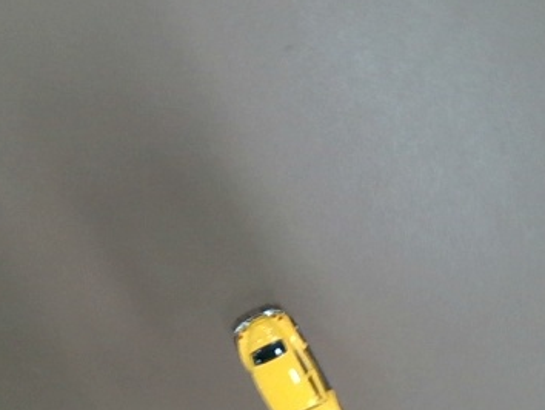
Q1. Next, the distance between the spot at pixel (411,347) and the spot at pixel (167,124). [cm] Digits only.
A1. 23.7

Q2. Find the depth of the spot at pixel (345,296). [cm] Digits only.
A2. 43.2

Q3. Compute the norm of the vector from the spot at pixel (25,88) to the spot at pixel (345,296). [cm] Digits only.
A3. 27.4

Q4. the depth at the spot at pixel (313,210), in cm? Digits only.
A4. 42.4

Q5. From the camera, how far is the spot at pixel (167,124), in cm? Digits only.
A5. 41.9

Q6. Estimate the camera's range to the spot at pixel (25,88). [cm] Digits only.
A6. 42.0

